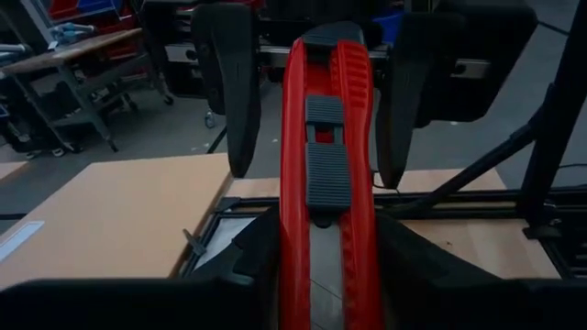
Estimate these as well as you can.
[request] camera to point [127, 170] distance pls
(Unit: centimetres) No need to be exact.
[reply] About 123 cm.
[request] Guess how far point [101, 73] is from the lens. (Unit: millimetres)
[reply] About 3279 mm.
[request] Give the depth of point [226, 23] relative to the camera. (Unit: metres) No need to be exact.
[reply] About 0.15 m.
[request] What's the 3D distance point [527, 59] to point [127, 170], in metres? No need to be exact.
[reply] About 3.89 m.
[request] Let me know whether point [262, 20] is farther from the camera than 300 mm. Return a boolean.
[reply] False
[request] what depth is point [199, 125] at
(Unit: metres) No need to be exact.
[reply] About 3.07 m.
